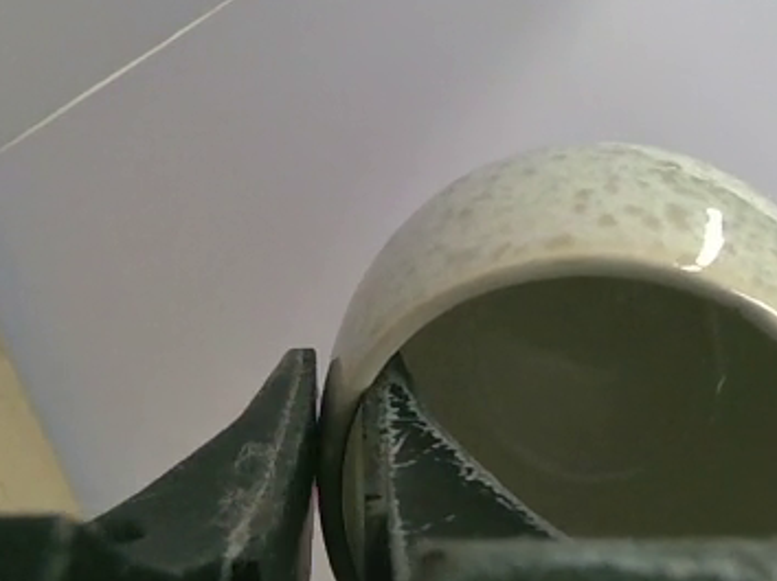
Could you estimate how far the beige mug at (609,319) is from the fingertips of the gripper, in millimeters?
52
